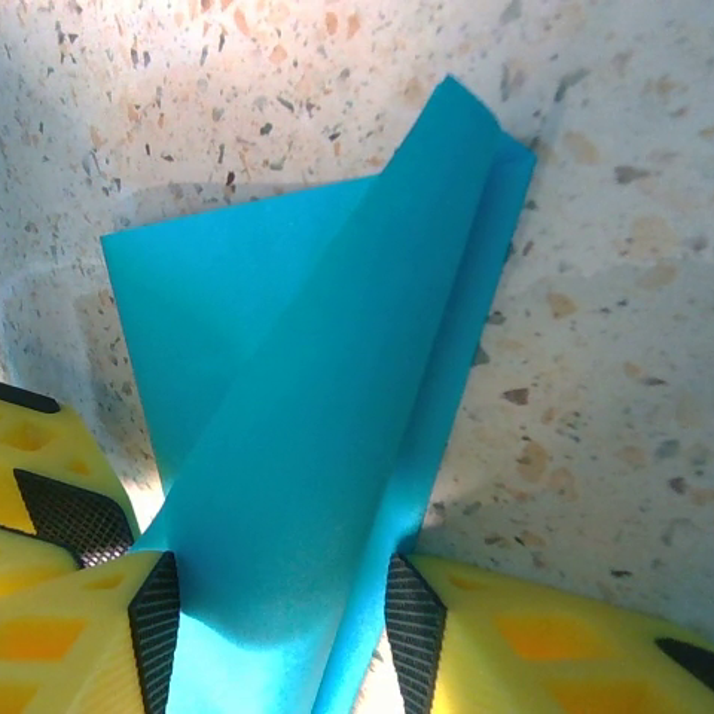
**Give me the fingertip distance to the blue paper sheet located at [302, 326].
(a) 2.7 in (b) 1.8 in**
b

